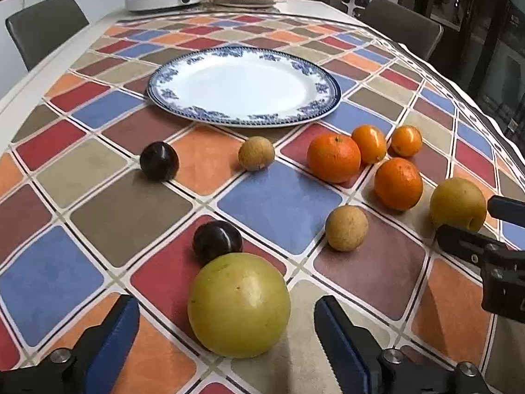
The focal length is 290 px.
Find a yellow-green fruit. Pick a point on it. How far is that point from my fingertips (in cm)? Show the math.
Where the fingertips would meet: at (226, 299), depth ≈ 13.1 cm
Yellow-green fruit: at (238, 298), depth ≈ 11.1 cm
Forward = object depth - fingertip depth = 11.1 - 13.1 = -2.0 cm
Right of the fingertips ≈ 0.5 cm
Down from the fingertips ≈ -0.6 cm
Straight-line distance = √(forward² + right² + down²) = √((-2.0)² + 0.5² + (-0.6)²) = 2.1 cm
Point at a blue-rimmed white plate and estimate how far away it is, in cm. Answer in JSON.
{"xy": [236, 86], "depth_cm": 29.8}
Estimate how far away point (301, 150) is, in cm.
23.1
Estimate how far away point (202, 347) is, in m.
0.136
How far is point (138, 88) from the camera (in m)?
0.308
